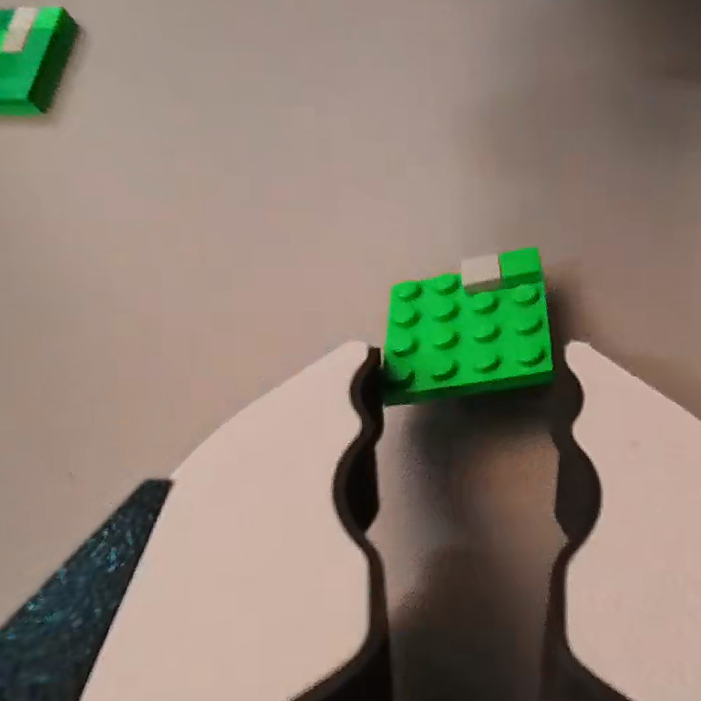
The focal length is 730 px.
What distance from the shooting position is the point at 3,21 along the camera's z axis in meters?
0.242

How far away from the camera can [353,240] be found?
17.7 centimetres

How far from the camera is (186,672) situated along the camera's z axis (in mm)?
71

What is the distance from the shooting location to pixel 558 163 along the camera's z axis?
0.165m

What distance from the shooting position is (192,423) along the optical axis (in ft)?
0.570

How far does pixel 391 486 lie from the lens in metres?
0.150

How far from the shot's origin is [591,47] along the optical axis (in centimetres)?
17.4

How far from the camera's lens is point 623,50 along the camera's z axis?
0.170 m
